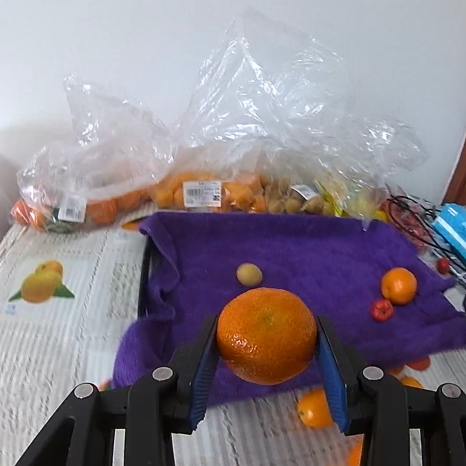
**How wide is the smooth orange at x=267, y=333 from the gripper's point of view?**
3.9 cm

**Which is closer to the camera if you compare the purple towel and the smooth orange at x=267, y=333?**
The smooth orange

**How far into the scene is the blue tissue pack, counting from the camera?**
40.7 cm

